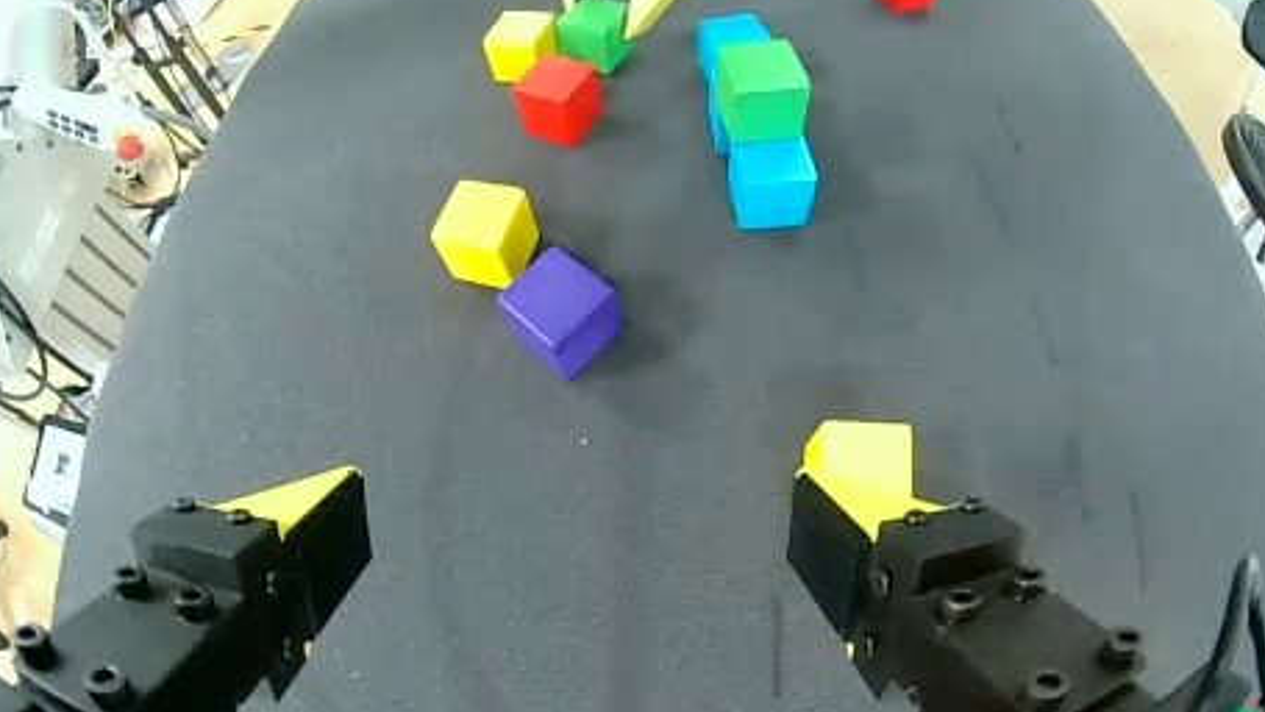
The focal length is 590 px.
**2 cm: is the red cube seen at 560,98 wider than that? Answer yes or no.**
yes

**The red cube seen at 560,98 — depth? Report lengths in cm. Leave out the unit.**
25.6

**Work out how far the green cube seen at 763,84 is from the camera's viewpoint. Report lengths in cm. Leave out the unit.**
20.4

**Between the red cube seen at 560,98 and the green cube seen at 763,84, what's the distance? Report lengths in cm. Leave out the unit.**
9.4

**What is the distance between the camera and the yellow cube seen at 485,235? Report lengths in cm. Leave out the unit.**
21.7

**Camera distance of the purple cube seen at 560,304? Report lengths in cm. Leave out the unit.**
19.8

